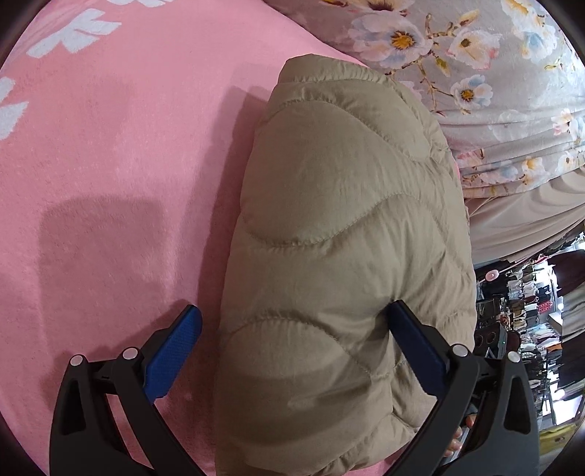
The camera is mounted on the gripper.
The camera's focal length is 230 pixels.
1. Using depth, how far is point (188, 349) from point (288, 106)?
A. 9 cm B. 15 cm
B.
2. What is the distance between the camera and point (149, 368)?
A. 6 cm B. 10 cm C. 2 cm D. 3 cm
A.
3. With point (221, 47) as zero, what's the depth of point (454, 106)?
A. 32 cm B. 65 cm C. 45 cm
A.
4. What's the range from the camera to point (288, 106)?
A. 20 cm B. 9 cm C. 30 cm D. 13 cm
D.
